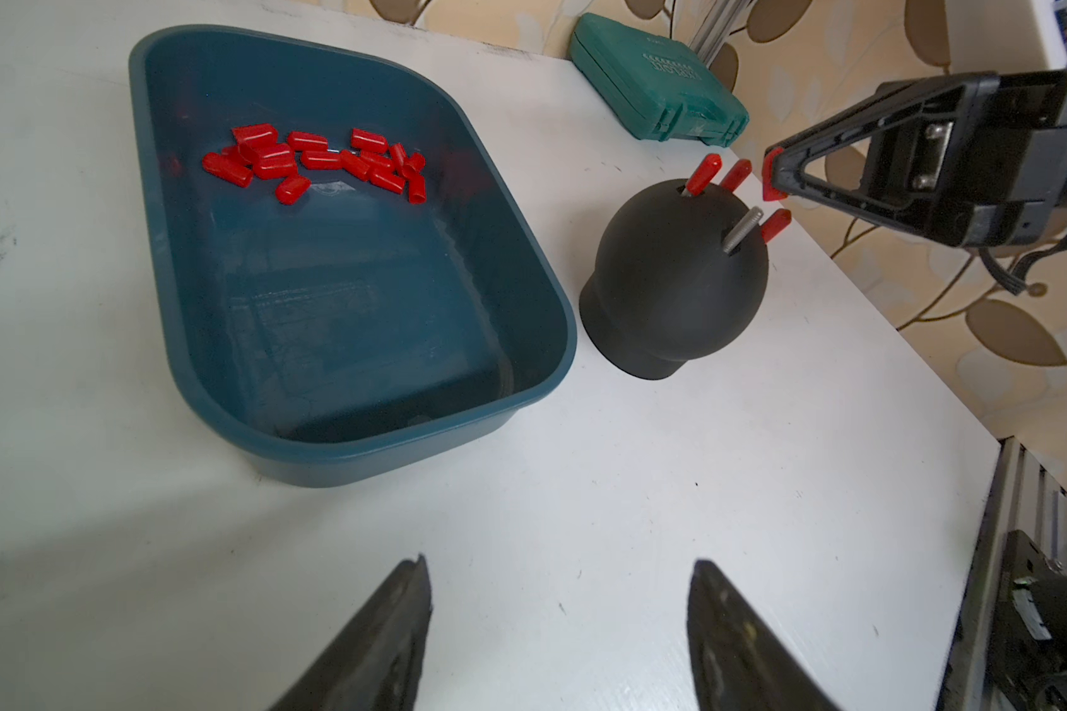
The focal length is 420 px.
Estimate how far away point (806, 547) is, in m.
0.30
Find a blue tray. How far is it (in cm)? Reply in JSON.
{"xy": [368, 321], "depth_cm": 24.5}
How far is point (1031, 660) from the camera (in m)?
0.32
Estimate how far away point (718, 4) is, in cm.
70.0
